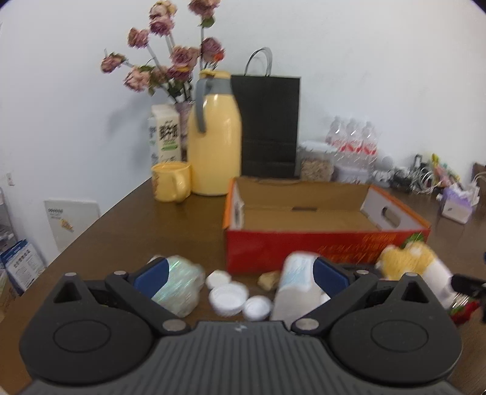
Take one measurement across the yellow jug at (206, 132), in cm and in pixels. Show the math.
True size ≈ 13.4 cm
Endpoints: (187, 132), (241, 132)
Size in pixels = 241 - 187 = 54 px
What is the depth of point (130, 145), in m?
0.783
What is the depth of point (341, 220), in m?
0.456
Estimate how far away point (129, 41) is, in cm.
46.5
